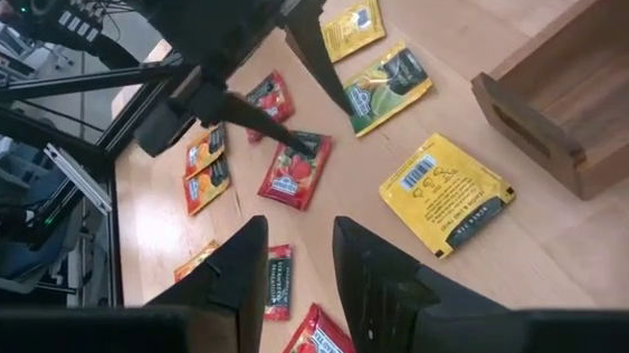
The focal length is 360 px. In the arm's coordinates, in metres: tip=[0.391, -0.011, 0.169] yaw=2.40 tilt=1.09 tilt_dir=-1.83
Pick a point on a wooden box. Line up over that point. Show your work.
Wooden box: pixel (553, 94)
Spot straight below the gripper: (474, 316)
Gap right in the picture ~ 0.084 m
Gap up in the picture ~ 0.123 m
Picture right, in the arm's axes = (cos(yaw), sin(yaw)) = (cos(2.40), sin(2.40)) = (-0.737, 0.675)
Picture up, in the arm's axes = (-sin(yaw), cos(yaw)) = (-0.675, -0.737)
Move = gap right * picture right + gap up * picture up = 0.084 * (-0.737, 0.675) + 0.123 * (-0.675, -0.737) = (-0.145, -0.034) m
Goal = tip + move = (0.391, -0.011) + (-0.145, -0.034) = (0.246, -0.045) m
Distance to move = sqrt((-0.145)**2 + (-0.034)**2) = 0.149 m
Lined up before moving (within 0.02 m)? 0.149 >= 0.02, so no
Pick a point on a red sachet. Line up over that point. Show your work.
Red sachet: pixel (295, 170)
Spot straight below the gripper: (474, 316)
Gap right in the picture ~ -0.122 m
Gap up in the picture ~ 0.148 m
Picture right, in the arm's axes = (cos(yaw), sin(yaw)) = (cos(2.40), sin(2.40)) = (-0.737, 0.675)
Picture up, in the arm's axes = (-sin(yaw), cos(yaw)) = (-0.675, -0.737)
Move = gap right * picture right + gap up * picture up = -0.122 * (-0.737, 0.675) + 0.148 * (-0.675, -0.737) = (-0.010, -0.191) m
Goal = tip + move = (0.391, -0.011) + (-0.010, -0.191) = (0.381, -0.202) m
Distance to move = sqrt((-0.010)**2 + (-0.191)**2) = 0.191 m
Lined up before moving (within 0.02 m)? 0.191 >= 0.02, so no
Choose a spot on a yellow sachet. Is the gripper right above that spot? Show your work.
Yellow sachet: pixel (446, 194)
Spot straight below the gripper: (474, 316)
Gap right in the picture ~ 0.006 m (as if seen from straight overhead; perspective puts the point's pixel left of the landing spot)
Gap up in the picture ~ 0.078 m
Picture right, in the arm's axes = (cos(yaw), sin(yaw)) = (cos(2.40), sin(2.40)) = (-0.737, 0.675)
Picture up, in the arm's axes = (-sin(yaw), cos(yaw)) = (-0.675, -0.737)
Move = gap right * picture right + gap up * picture up = 0.006 * (-0.737, 0.675) + 0.078 * (-0.675, -0.737) = (-0.057, -0.053) m
Goal = tip + move = (0.391, -0.011) + (-0.057, -0.053) = (0.334, -0.064) m
Distance to move = sqrt((-0.057)**2 + (-0.053)**2) = 0.078 m
Lined up (within 0.02 m)? 0.078 >= 0.02, so no
